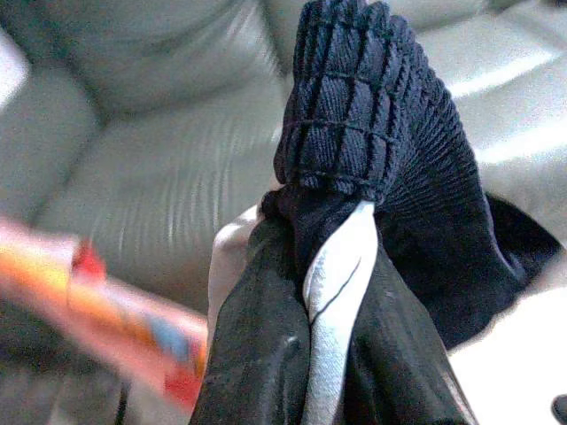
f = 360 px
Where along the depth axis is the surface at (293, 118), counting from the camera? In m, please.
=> Depth: 0.071 meters.
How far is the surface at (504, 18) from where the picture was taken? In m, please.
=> 0.855 meters, roughly.
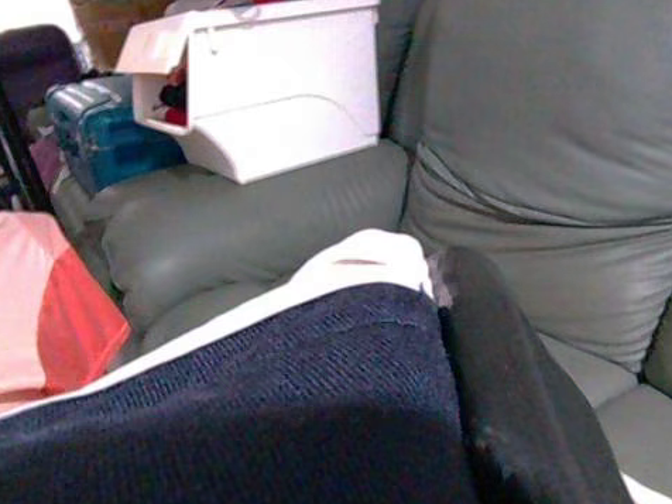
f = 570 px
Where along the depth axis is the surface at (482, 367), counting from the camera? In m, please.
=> Depth: 0.065 meters.
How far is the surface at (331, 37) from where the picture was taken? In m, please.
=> 0.995 meters, roughly.
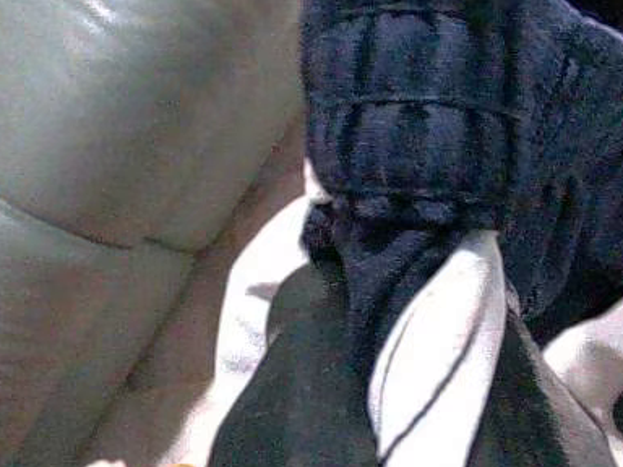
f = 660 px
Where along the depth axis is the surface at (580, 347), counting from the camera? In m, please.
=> Depth: 0.699 meters.
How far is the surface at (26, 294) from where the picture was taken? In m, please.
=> 0.554 meters, roughly.
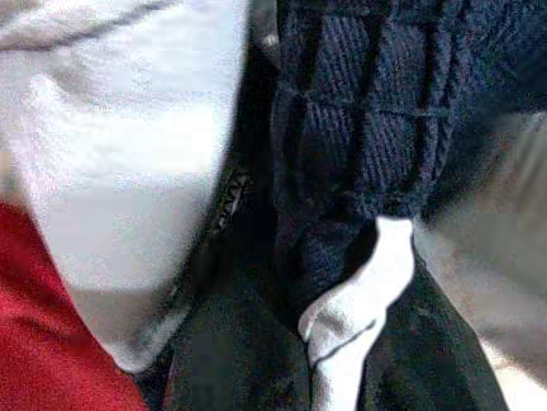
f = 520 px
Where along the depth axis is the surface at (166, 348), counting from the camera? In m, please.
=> Depth: 0.079 meters.
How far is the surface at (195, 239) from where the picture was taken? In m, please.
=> 0.075 meters, roughly.
